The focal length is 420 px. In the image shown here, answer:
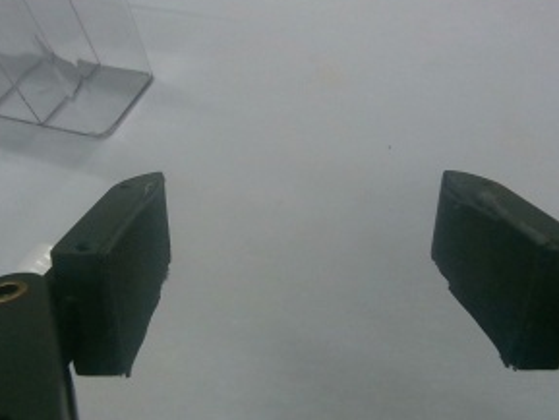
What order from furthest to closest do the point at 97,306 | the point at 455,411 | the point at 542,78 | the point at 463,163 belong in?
the point at 542,78
the point at 463,163
the point at 455,411
the point at 97,306

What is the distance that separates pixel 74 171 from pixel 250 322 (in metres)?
0.125

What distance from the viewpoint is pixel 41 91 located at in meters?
0.209

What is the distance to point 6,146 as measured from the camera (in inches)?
9.02

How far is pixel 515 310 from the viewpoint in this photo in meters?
0.077

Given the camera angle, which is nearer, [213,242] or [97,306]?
[97,306]

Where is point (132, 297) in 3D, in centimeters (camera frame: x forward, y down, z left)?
(7.8, 1.6, 2.8)

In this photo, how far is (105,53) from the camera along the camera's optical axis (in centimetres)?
21.5

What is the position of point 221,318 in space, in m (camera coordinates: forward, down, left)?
(0.165, 0.042, 0.023)

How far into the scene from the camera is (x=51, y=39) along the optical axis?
18.2 cm

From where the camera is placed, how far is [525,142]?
206mm

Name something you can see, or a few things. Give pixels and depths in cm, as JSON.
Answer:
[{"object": "organiser", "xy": [28, 59], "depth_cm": 19.0}]

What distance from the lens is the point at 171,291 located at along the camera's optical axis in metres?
0.172

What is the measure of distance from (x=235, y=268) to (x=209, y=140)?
0.078m

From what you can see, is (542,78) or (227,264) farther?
(542,78)

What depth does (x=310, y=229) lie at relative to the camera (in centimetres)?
18.6

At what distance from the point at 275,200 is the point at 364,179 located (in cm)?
4.3

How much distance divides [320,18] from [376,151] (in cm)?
12.6
